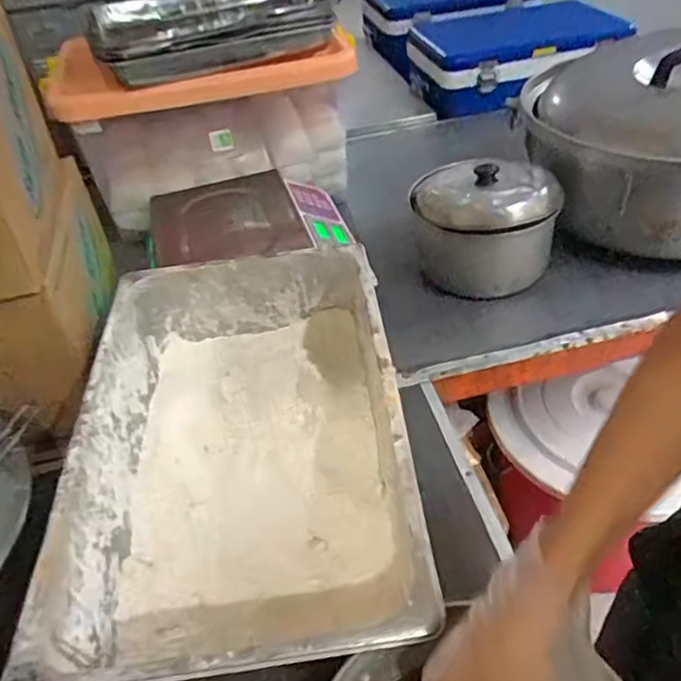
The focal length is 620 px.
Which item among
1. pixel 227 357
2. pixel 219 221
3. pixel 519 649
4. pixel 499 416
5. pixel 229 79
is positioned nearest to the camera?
pixel 519 649

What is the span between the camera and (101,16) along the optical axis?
1.097 m

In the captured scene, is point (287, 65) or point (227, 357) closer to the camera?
point (227, 357)

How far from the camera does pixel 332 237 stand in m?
1.026

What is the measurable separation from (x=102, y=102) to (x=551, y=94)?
2.451ft

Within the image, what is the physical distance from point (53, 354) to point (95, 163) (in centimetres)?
51.0

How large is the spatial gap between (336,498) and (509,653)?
0.343 m

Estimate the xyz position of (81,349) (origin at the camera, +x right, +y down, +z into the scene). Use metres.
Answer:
(-0.322, 0.011, 0.780)

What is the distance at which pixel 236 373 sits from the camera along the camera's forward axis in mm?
831

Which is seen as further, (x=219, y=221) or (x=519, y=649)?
(x=219, y=221)

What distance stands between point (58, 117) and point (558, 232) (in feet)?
2.620

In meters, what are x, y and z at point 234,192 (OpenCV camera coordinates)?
(-0.184, -0.256, 1.075)

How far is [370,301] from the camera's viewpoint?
74.3cm

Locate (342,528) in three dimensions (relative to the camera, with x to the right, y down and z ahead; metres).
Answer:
(0.002, 0.205, 0.674)

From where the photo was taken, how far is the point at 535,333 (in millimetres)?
958

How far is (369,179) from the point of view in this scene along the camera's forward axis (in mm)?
1368

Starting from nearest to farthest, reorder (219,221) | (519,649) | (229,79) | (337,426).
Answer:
(519,649), (337,426), (229,79), (219,221)

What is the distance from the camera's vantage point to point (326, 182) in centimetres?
121.3

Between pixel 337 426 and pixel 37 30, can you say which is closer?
pixel 337 426

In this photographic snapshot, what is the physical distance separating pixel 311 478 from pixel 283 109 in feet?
2.584

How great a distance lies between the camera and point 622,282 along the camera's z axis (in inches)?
37.48

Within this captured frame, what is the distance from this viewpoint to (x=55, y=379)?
78.7 centimetres

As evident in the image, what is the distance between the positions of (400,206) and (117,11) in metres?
0.665
